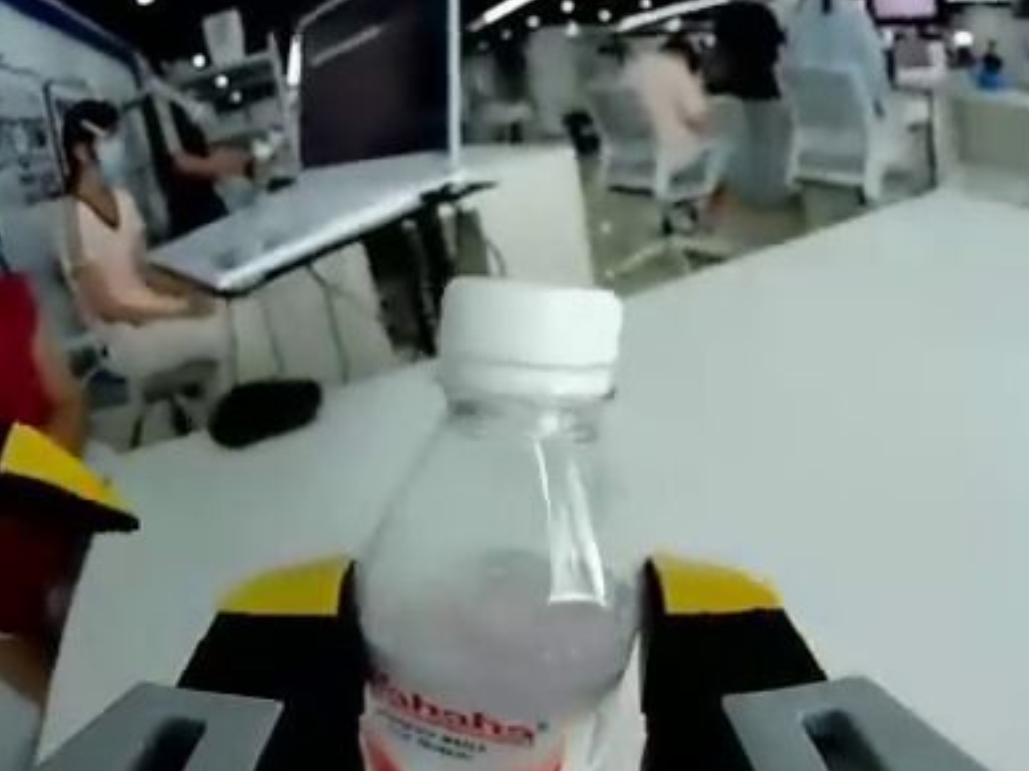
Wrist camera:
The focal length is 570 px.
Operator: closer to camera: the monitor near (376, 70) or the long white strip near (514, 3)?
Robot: The monitor sits closer.
